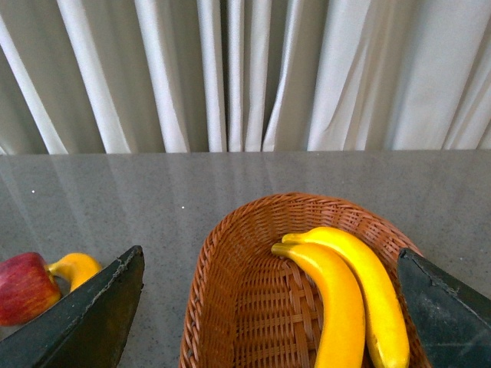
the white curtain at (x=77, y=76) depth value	625 mm
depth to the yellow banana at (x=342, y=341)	256 mm
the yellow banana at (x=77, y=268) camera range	358 mm
